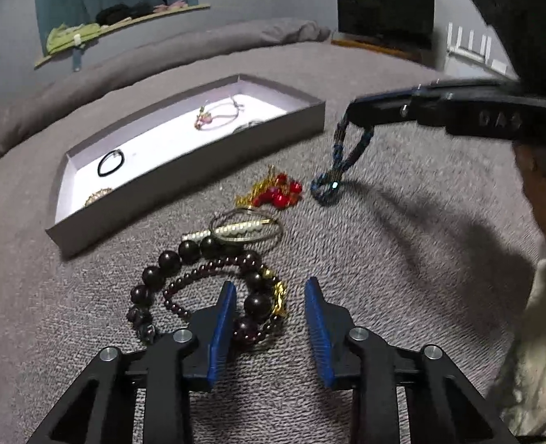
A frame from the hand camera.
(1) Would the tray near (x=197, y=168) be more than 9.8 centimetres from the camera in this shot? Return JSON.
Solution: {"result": true}
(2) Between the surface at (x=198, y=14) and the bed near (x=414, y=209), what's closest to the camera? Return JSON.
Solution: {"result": "bed near (x=414, y=209)"}
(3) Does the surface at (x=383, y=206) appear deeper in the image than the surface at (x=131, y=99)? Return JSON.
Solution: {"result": false}
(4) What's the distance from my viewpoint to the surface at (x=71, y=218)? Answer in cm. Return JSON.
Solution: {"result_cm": 14.7}
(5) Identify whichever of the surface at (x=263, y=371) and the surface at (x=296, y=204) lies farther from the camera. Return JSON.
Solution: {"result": "surface at (x=296, y=204)"}
